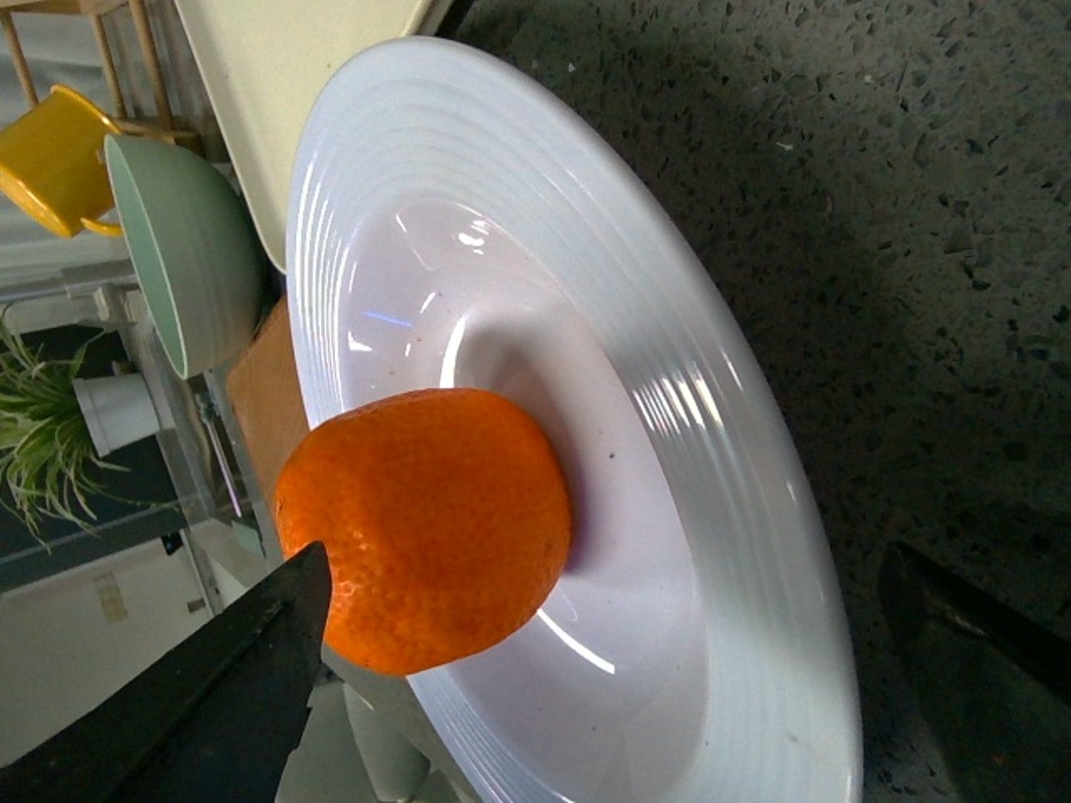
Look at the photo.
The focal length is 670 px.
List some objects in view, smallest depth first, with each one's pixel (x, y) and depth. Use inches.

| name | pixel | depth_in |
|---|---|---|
| white plate | [452, 221] | 5.9 |
| light green bowl | [196, 253] | 12.8 |
| yellow mug | [52, 166] | 16.6 |
| green potted plant | [51, 460] | 56.9 |

